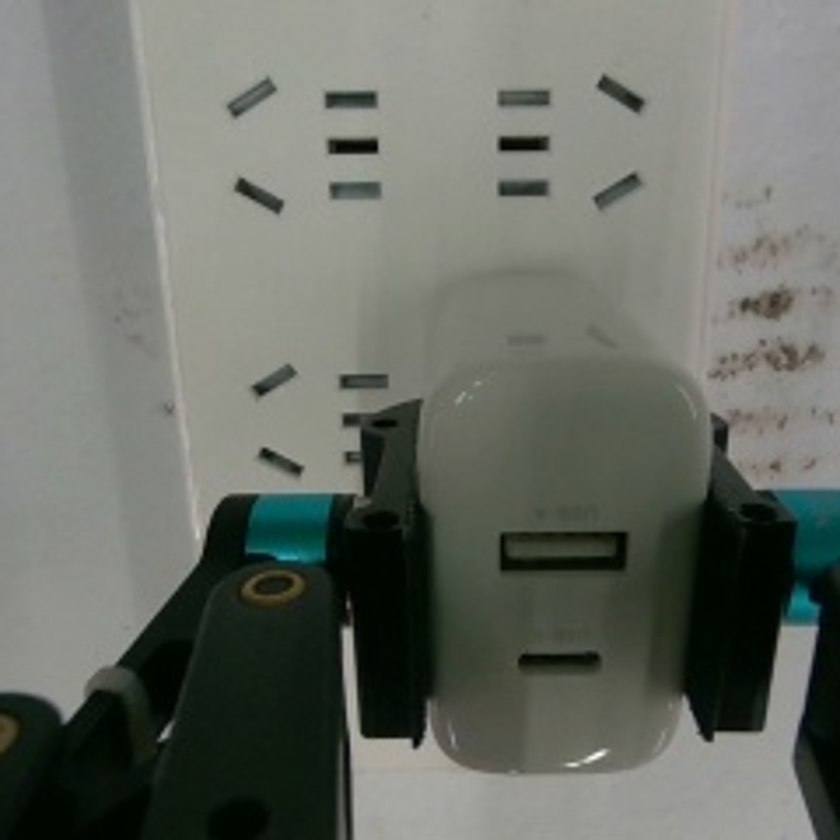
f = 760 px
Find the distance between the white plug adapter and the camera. I'd say 80 millimetres.
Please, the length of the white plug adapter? 70 millimetres.
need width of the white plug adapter It's about 29 millimetres across.
